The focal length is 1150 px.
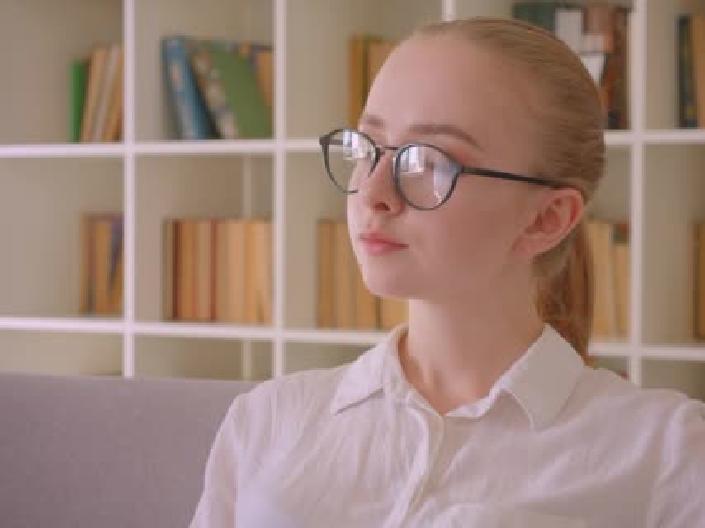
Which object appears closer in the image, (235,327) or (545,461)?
(545,461)

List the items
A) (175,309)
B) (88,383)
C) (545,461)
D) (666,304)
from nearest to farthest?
(545,461), (88,383), (666,304), (175,309)

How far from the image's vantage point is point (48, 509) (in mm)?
1333

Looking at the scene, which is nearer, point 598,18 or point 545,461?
point 545,461

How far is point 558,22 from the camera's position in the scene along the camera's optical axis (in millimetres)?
2508

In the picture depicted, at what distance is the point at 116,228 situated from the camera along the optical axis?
3118 mm

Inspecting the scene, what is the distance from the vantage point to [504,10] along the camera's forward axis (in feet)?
8.39

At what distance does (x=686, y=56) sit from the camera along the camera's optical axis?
95.4 inches

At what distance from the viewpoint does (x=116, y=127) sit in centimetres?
304

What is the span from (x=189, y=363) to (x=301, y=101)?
787mm

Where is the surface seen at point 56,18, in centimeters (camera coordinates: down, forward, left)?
(-65, 310, 79)

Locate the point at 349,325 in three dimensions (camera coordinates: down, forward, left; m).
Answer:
(0.14, 2.68, 0.01)

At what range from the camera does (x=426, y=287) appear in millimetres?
1004

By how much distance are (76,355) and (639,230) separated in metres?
1.60

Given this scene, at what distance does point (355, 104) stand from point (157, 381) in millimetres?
1491

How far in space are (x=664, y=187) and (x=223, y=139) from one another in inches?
42.4

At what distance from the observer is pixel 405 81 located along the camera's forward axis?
39.8 inches

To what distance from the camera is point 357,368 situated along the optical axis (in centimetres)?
112

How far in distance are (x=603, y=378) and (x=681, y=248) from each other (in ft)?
4.71

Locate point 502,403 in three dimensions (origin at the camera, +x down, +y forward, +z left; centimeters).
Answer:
(13, 104, -14)

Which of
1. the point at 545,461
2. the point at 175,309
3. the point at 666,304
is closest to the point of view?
the point at 545,461

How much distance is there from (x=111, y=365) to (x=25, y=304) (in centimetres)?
33

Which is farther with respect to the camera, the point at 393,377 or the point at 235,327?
the point at 235,327
